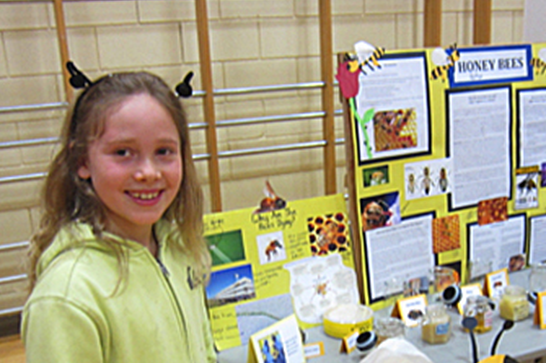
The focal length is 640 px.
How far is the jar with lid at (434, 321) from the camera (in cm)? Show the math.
Opposite edges: (436, 302), (436, 344)
True size ~ 9.3 cm
Size in pixels = 344 - 302 = 42 px
Depth = focal length * true size / size in pixels = 640 * 9.3 / 42 = 141.7 cm
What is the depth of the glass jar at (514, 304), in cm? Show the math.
Opposite edges: (514, 285), (514, 322)
True size ~ 8.6 cm
Size in pixels = 322 - 285 = 37 px
Depth = focal length * true size / size in pixels = 640 * 8.6 / 37 = 148.8 cm
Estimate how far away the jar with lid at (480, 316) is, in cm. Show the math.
Opposite edges: (480, 295), (480, 333)
True size ~ 8.8 cm
Size in pixels = 333 - 295 = 38 px
Depth = focal length * true size / size in pixels = 640 * 8.8 / 38 = 148.2 cm
